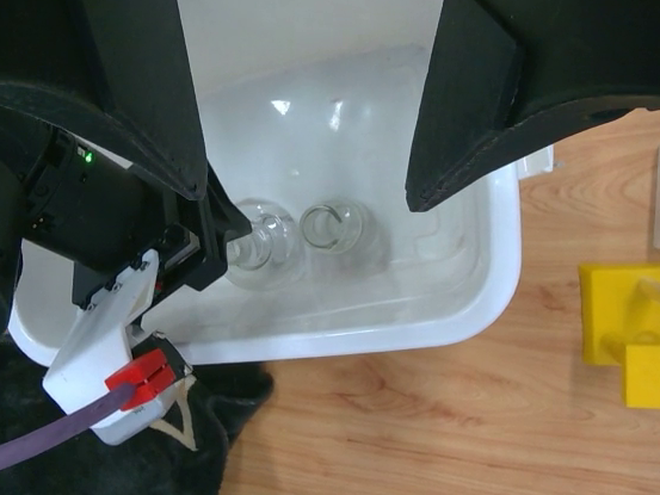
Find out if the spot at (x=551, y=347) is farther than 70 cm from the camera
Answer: no
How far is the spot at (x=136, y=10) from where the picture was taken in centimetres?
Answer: around 8.6 cm
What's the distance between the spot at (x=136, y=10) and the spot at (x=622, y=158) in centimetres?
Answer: around 37.3 cm
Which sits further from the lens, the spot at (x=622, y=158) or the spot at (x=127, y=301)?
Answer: the spot at (x=622, y=158)
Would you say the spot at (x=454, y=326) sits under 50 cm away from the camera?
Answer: yes
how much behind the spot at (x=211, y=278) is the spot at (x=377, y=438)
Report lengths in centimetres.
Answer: around 19.4 cm
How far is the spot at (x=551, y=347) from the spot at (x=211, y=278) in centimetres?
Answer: around 28.8 cm
